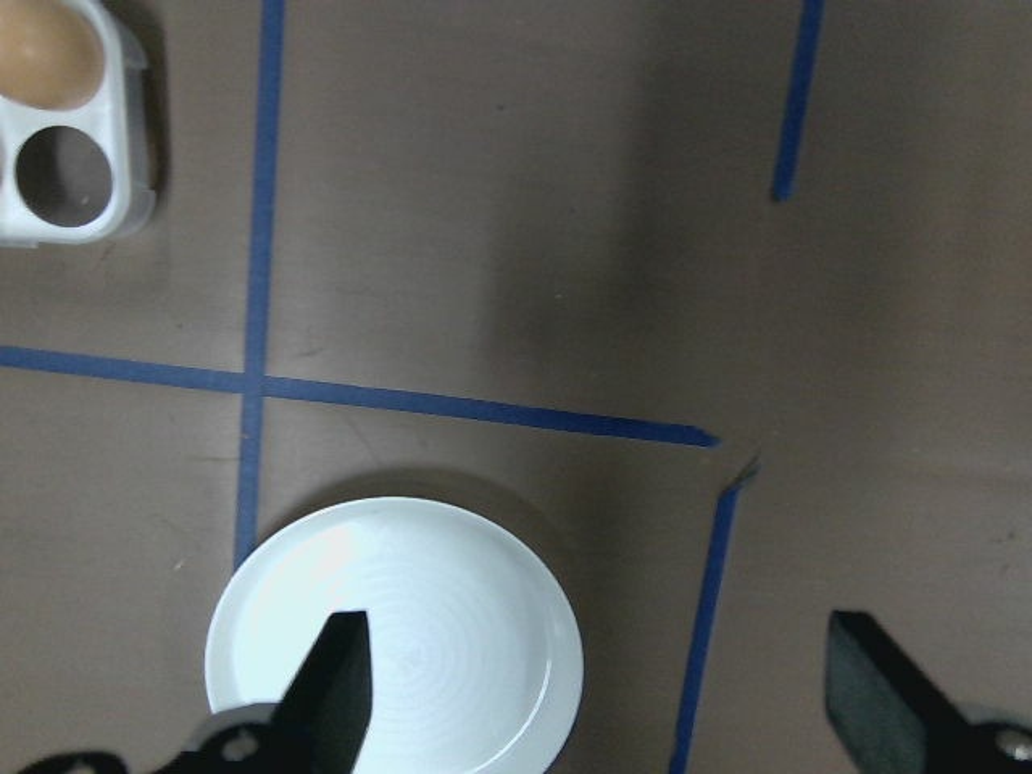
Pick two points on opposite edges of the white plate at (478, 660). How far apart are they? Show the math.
Real size ≈ 18.2 cm
Opposite edges: (208, 636), (579, 636)
Apparent size = 579 - 208 = 371 px
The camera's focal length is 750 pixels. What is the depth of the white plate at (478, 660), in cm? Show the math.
Distance = focal length · real size / apparent size = 750 · 18.2 / 371 = 36.8 cm
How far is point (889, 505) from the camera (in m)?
0.39
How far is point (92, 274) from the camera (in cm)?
34.2
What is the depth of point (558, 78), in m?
0.34
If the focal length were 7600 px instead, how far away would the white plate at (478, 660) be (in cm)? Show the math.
Distance = focal length · real size / apparent size = 7600 · 18.2 / 371 = 372.8 cm
